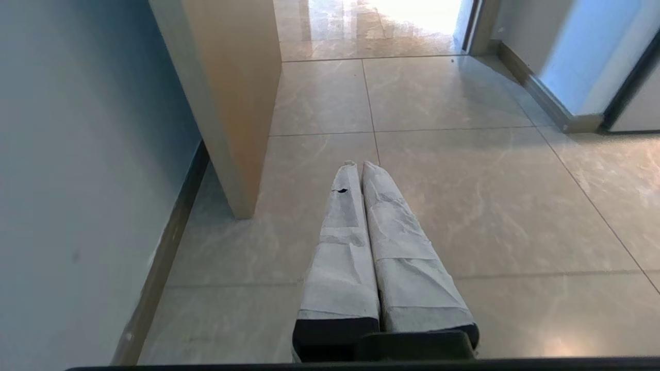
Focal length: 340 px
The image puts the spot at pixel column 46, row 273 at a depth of 20.7 in.
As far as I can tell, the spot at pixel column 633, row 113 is 44.7 in from the camera.
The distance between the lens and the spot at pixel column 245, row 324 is 30.8 in.
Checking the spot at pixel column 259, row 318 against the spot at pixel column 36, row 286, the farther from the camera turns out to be the spot at pixel column 259, row 318.
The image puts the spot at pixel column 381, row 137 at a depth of 49.3 in.
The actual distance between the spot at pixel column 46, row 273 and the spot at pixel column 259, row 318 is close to 16.6 in.
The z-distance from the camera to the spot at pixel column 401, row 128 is 50.8 in.
